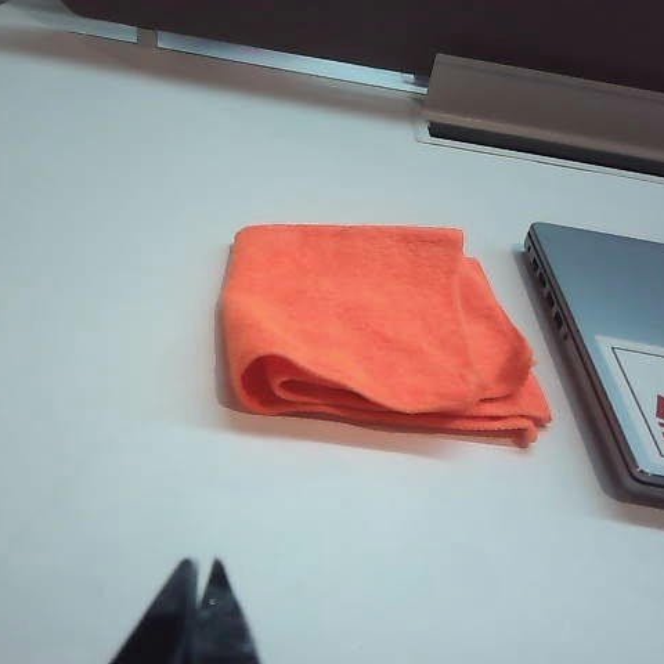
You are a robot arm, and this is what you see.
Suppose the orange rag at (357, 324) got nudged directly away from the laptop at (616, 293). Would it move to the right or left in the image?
Left.
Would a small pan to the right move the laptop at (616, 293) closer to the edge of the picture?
No.
